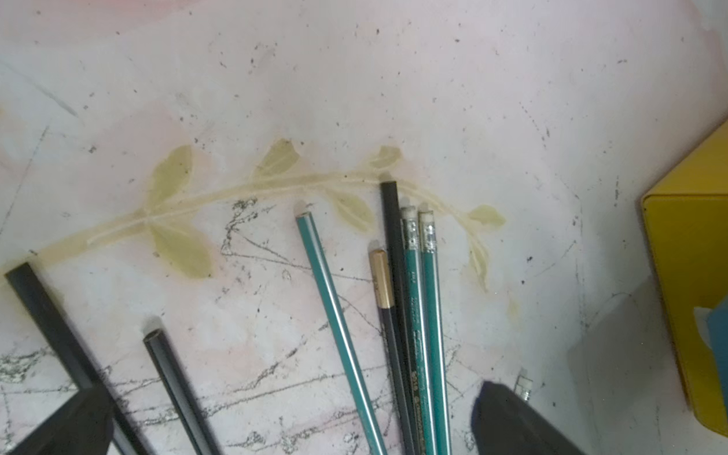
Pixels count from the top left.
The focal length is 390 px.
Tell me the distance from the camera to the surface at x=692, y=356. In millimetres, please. 345
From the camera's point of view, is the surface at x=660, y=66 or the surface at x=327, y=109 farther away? surface at x=660, y=66
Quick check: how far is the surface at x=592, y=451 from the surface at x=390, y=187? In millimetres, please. 233
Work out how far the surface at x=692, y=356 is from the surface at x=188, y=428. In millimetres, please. 362
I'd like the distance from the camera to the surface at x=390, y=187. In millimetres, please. 192
